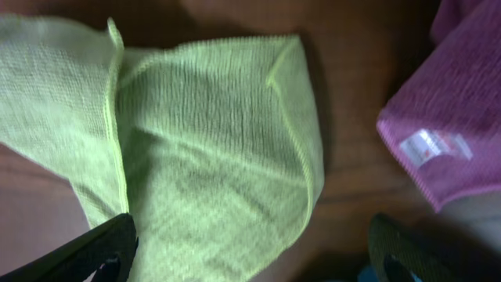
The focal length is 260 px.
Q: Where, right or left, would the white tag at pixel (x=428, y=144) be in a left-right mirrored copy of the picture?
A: Left
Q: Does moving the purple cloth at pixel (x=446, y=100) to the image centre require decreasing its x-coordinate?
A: Yes
